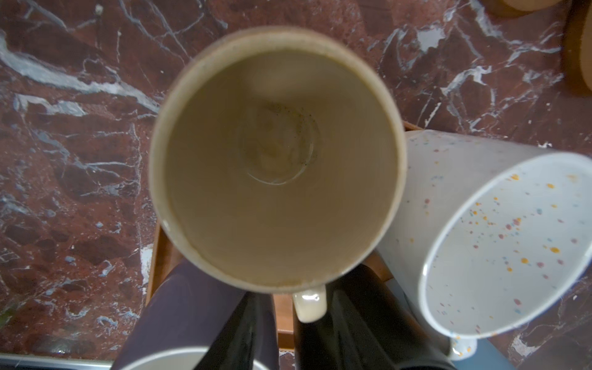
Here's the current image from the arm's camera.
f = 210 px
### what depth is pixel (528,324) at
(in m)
approx. 0.285 meters

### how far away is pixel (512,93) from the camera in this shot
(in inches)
approx. 6.8 inches

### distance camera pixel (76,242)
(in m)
approx. 0.157 meters

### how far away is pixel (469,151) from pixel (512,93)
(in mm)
approx. 147 millimeters

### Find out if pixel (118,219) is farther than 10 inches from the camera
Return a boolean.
false

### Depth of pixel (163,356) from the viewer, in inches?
approx. 3.4 inches

